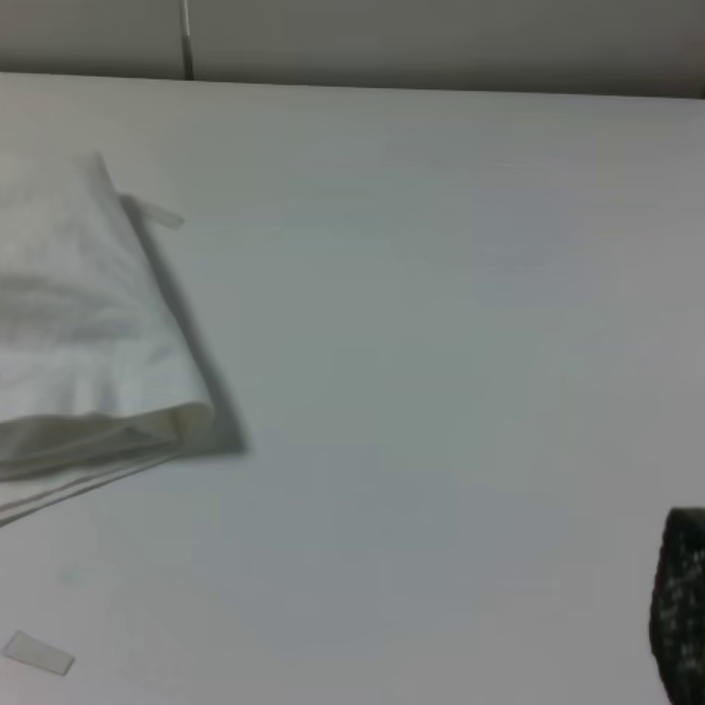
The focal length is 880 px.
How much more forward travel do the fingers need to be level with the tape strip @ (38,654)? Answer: The tape strip @ (38,654): 0.173 m.
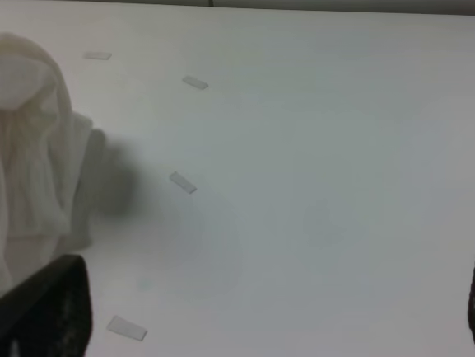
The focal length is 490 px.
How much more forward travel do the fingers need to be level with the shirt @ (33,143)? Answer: The shirt @ (33,143): 0.215 m.
